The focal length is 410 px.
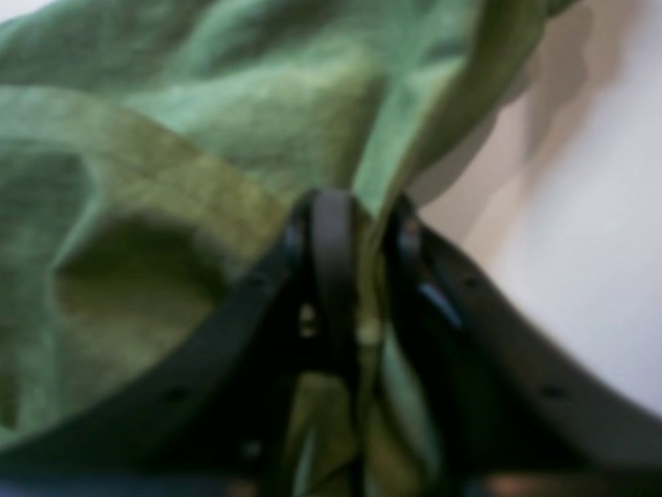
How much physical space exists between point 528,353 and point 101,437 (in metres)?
0.060

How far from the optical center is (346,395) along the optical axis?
0.098 metres

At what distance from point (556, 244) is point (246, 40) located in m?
0.101

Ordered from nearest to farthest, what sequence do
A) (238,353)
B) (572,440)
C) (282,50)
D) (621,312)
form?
(572,440), (238,353), (621,312), (282,50)

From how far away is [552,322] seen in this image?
0.304 ft

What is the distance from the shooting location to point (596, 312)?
9.1 centimetres

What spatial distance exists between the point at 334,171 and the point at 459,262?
43 millimetres

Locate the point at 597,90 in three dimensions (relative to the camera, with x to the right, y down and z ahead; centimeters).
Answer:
(6.8, -4.0, 9.8)

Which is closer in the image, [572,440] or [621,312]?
[572,440]

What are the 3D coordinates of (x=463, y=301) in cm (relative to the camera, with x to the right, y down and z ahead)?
(2.5, 1.0, 7.5)

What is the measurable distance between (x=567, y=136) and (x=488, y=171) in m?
0.022

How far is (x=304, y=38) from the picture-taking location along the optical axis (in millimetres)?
116

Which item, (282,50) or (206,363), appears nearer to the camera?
(206,363)

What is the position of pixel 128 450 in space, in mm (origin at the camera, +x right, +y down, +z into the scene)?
(-23, 23, 49)

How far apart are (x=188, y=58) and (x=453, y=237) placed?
0.093 meters

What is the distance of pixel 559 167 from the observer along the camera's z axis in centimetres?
9.8

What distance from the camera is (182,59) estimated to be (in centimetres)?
12.5

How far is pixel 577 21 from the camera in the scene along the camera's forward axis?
4.01 inches

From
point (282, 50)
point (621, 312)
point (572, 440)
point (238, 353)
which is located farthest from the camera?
point (282, 50)

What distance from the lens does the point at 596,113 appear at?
0.097 meters

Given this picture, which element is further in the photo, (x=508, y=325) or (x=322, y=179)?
(x=322, y=179)

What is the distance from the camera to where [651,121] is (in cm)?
9.4

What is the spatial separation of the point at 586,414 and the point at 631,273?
0.058 m
